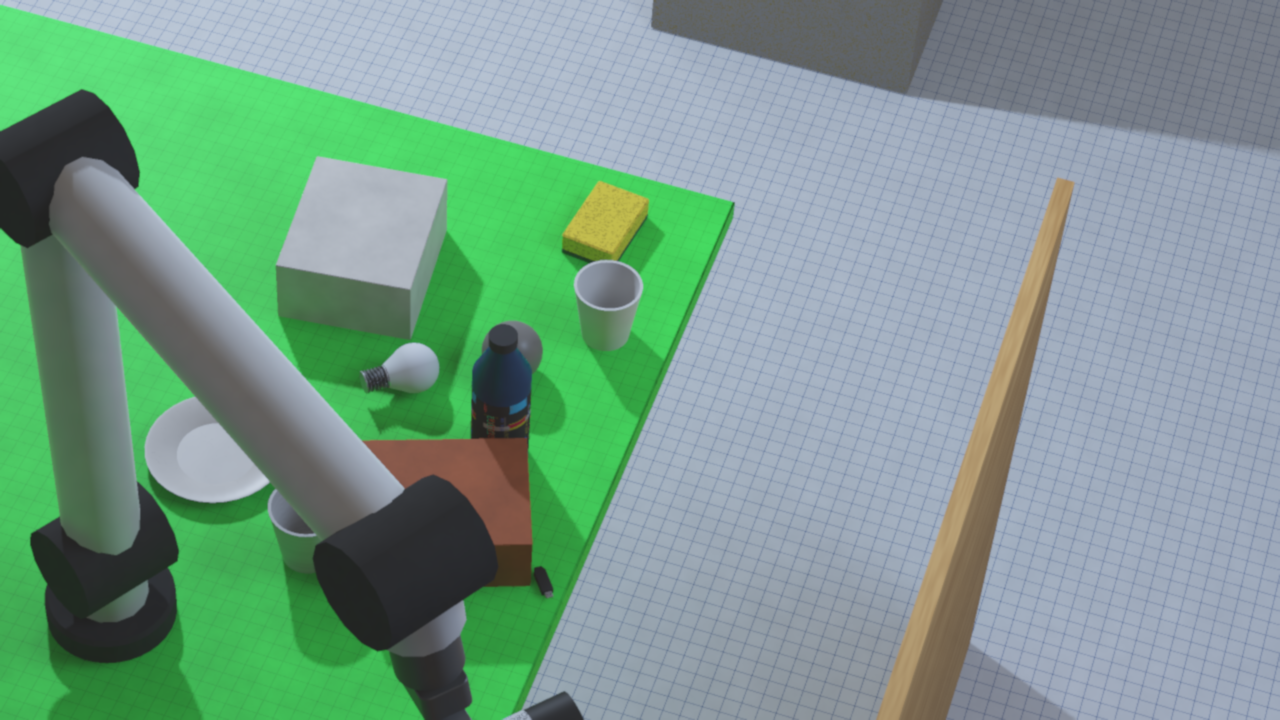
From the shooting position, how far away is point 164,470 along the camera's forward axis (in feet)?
10.61

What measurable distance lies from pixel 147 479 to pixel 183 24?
5.307 feet

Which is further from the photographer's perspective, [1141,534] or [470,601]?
[1141,534]

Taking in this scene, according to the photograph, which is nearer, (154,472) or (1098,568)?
(154,472)

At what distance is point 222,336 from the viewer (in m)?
2.51

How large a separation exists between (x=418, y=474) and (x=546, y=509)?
0.15 metres

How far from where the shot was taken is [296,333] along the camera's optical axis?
3.39 m

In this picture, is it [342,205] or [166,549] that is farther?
[342,205]

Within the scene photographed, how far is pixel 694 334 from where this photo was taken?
4350mm

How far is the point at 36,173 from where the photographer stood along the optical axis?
2597mm

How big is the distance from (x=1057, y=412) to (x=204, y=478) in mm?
1477

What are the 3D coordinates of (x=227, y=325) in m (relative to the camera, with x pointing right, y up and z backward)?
(-0.336, 0.028, -2.522)

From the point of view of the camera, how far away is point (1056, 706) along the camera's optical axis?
395.8 cm

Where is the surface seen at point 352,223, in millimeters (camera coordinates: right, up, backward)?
(-315, 149, -3387)

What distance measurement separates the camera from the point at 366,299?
3352mm

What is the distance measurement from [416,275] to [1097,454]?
126.7 cm

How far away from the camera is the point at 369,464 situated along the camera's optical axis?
245.5 cm
